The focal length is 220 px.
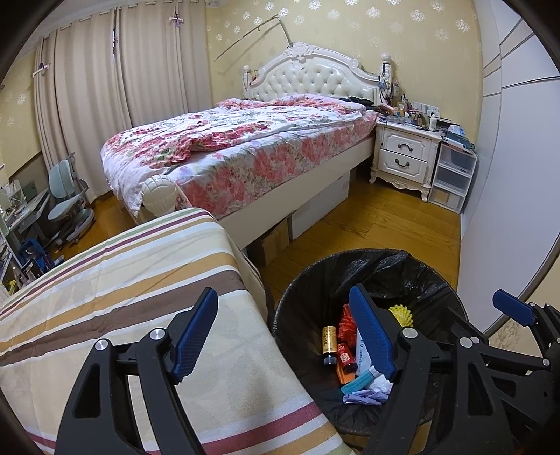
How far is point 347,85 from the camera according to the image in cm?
162.4

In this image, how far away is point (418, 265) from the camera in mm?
285

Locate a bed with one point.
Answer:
(245, 154)

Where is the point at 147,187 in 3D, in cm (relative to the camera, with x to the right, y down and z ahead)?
(-31.4, -11.2, 41.8)

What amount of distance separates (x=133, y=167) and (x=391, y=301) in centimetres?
71.4

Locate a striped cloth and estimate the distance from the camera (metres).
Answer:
(122, 280), 0.205 metres

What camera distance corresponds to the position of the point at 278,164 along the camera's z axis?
78.1 centimetres

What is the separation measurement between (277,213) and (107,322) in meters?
0.795

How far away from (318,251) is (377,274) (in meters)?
0.822

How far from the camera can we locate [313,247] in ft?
3.781

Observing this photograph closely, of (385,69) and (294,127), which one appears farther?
(385,69)

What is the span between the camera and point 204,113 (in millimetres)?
1813

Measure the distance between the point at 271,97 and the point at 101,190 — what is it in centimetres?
239.6

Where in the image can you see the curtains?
[87,116]

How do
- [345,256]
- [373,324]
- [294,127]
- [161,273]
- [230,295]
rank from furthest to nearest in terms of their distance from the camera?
[294,127], [345,256], [161,273], [230,295], [373,324]

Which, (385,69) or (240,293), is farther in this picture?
(385,69)

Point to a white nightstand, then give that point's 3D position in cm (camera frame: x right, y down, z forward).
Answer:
(402,158), at (92.2, -59.8, 139.4)

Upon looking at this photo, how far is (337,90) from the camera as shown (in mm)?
1698

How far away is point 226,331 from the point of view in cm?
16.3

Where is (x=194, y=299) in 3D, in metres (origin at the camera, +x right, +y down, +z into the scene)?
(-0.085, 0.062, 0.188)

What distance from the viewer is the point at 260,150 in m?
0.688
